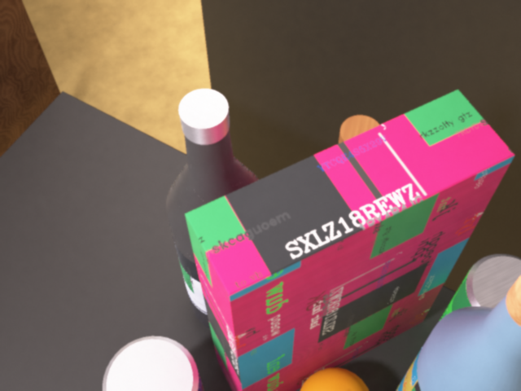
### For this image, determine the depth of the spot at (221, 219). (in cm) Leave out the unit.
39.0

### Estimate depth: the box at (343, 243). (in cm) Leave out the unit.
38.8

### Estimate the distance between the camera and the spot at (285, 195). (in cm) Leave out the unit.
39.7

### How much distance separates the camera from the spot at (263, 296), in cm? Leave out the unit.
39.2

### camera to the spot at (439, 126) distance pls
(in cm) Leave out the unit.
42.1

